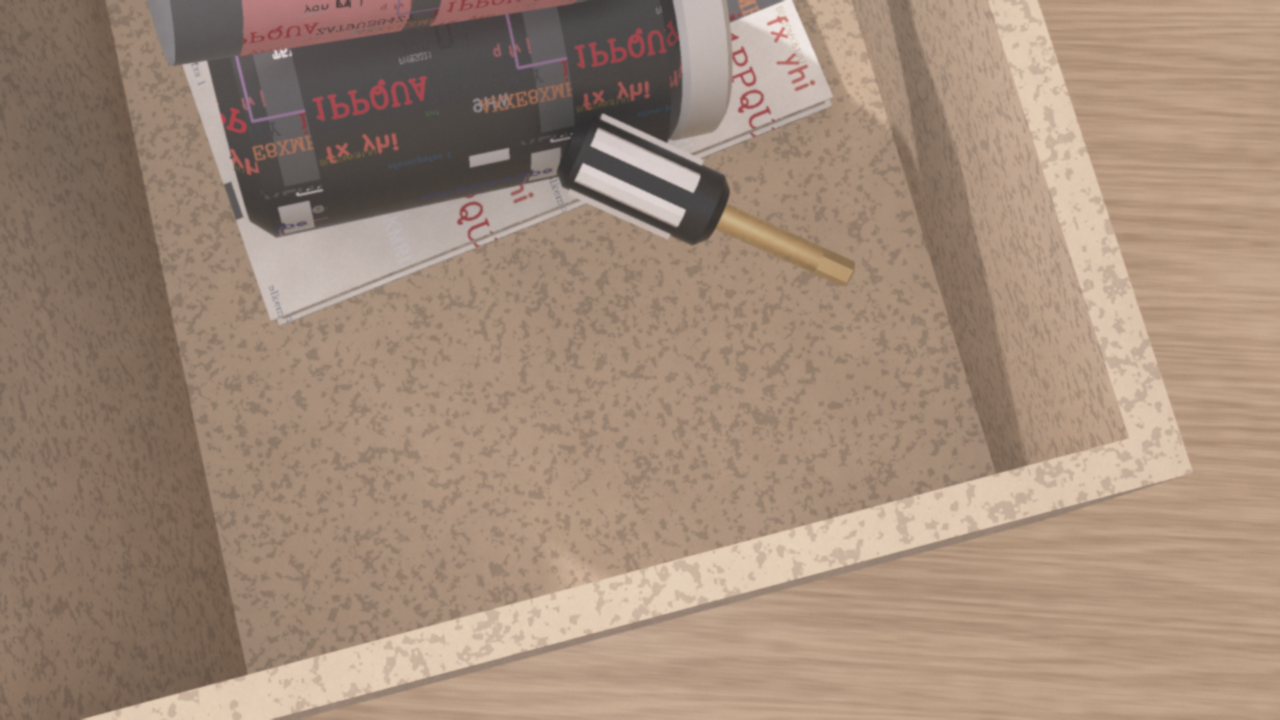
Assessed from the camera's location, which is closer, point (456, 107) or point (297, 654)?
point (456, 107)

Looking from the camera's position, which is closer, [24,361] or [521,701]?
[24,361]

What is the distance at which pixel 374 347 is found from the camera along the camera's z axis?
490 mm

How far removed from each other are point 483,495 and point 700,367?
79 millimetres

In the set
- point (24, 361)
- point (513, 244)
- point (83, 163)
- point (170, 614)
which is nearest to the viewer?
point (24, 361)

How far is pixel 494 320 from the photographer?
48.8 cm

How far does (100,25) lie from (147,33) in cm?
1.6

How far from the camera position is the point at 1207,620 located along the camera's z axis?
458 mm

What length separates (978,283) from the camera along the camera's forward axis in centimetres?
41.2

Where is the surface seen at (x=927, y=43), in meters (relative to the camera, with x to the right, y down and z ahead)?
(0.074, -0.082, 0.392)

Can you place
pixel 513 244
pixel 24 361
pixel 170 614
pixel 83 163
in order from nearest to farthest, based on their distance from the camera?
pixel 24 361 → pixel 170 614 → pixel 83 163 → pixel 513 244

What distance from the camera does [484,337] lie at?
488mm

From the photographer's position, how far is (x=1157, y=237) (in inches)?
18.79

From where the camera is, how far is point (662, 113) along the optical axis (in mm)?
424

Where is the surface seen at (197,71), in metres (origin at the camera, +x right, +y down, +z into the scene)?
(-0.145, -0.095, 0.500)

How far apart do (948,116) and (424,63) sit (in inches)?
5.36

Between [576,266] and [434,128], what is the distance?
3.80 inches

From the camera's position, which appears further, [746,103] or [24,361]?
[746,103]

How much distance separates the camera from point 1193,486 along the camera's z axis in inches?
18.28

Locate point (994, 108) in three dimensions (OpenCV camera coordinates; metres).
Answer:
(0.079, -0.056, 0.339)

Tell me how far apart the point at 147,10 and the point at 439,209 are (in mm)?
128

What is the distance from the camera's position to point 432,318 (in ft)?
1.61

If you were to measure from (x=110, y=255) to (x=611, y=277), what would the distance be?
15.3cm
